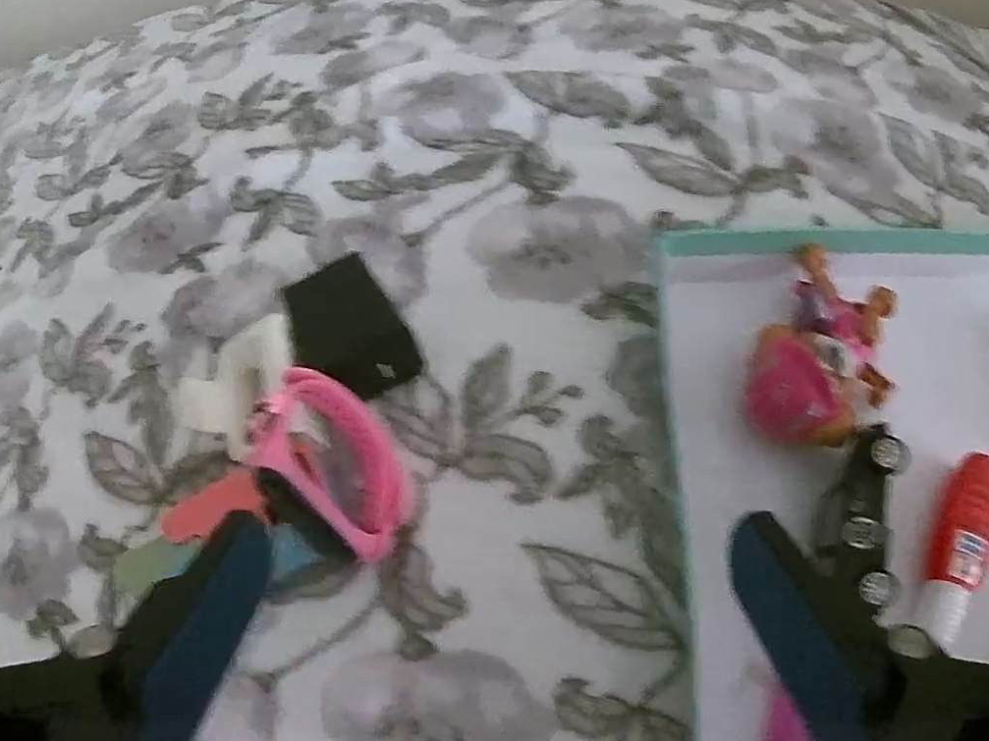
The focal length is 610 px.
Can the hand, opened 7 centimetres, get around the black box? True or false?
True.

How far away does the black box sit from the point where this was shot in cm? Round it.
22

